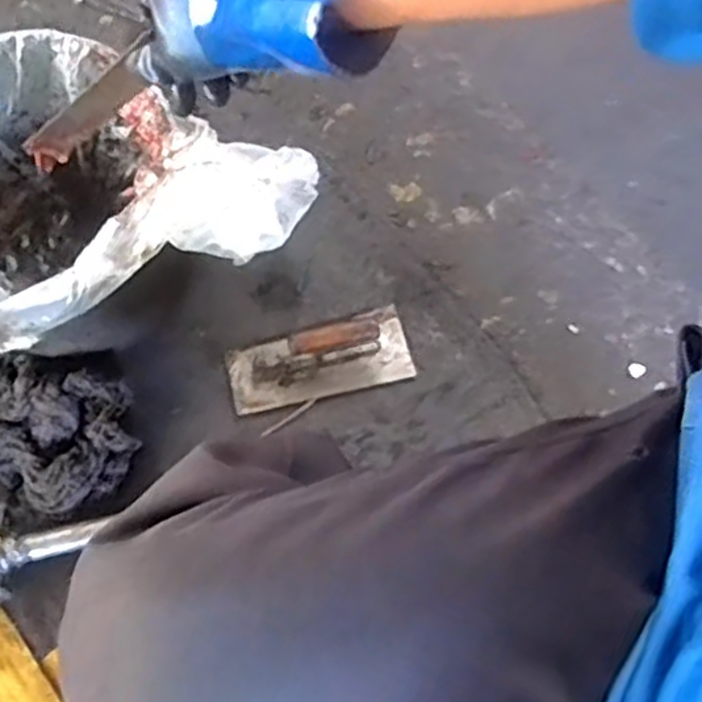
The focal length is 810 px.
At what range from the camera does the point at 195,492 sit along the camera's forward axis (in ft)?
1.269

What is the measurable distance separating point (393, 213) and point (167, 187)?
33.3cm

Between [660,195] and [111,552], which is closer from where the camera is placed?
[111,552]

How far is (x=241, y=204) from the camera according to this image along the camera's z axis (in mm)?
758

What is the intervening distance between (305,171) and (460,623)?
54.9 centimetres

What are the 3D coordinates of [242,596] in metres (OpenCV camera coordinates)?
(-0.043, 0.097, 0.317)

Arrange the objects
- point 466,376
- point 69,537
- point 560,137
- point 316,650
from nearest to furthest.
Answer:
point 316,650
point 69,537
point 466,376
point 560,137

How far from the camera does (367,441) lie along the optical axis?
862 mm

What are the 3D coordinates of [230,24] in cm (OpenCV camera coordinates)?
(-7.2, -19.3, 47.9)

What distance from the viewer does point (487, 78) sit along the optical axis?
98.8 centimetres

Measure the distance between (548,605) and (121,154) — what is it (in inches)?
26.38

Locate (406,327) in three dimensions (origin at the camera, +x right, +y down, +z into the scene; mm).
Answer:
(61, -25, 898)

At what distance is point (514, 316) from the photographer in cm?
90.4

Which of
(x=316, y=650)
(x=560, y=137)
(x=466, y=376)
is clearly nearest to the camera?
(x=316, y=650)

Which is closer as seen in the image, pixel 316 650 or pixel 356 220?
pixel 316 650

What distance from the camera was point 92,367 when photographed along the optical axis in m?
0.837

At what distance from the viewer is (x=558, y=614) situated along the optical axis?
14.46 inches

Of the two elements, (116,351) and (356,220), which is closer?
(116,351)

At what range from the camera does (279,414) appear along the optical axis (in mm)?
861

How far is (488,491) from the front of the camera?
0.371 m

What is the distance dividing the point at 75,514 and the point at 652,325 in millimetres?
648

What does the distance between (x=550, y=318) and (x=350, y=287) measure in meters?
0.224

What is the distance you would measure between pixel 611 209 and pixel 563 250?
0.253ft
